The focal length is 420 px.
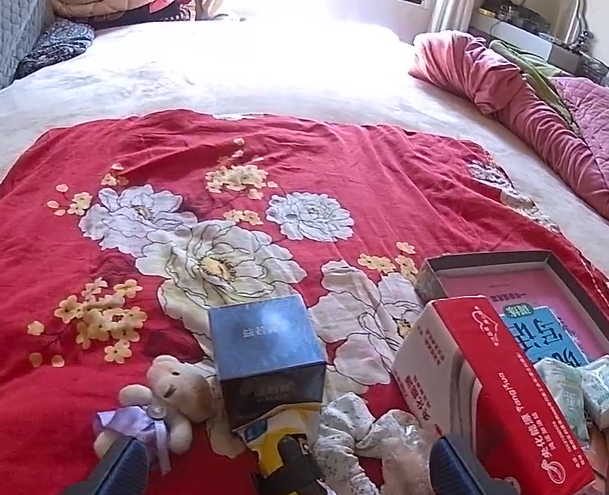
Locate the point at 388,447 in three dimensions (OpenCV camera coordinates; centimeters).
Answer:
(5.8, 13.3, 25.6)

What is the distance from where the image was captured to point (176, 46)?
1180 millimetres

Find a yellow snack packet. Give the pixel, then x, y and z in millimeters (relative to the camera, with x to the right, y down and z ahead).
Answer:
(293,474), at (-7, 145, 242)

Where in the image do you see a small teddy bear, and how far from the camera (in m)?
[170,396], 0.270 m

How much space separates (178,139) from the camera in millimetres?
619

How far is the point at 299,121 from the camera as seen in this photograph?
0.735 m

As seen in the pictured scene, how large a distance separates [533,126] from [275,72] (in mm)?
660

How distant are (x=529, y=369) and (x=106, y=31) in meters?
1.819

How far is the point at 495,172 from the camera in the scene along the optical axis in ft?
2.471

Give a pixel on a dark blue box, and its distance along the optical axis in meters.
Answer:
(266, 365), 0.271 meters

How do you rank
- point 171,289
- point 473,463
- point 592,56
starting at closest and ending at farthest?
1. point 473,463
2. point 171,289
3. point 592,56

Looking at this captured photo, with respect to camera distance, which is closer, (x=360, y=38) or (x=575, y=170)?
(x=575, y=170)

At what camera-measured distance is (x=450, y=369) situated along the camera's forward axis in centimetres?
27.4

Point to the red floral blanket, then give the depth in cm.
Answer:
(173, 177), 55.9 cm

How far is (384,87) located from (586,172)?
553 mm

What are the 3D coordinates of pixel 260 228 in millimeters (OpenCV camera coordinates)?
(-51, -22, 492)

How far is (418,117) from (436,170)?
0.974 feet

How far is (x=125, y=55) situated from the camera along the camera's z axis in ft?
3.571

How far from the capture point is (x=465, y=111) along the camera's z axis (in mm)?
1053

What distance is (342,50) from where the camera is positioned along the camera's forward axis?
4.425ft

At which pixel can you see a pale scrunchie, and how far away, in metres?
(368, 457), 0.284 metres

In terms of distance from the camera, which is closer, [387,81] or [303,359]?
[303,359]
